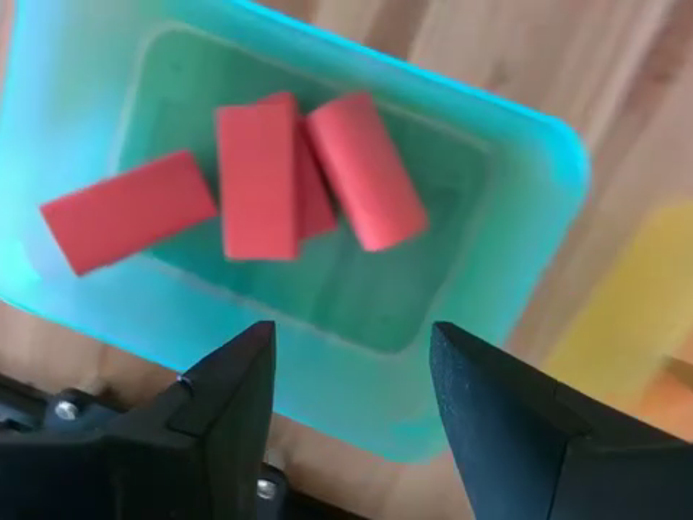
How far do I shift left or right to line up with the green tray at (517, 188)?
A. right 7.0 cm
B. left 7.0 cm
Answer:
A. right 7.0 cm
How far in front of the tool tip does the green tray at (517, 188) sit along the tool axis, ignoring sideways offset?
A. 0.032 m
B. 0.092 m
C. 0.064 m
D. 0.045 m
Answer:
B. 0.092 m
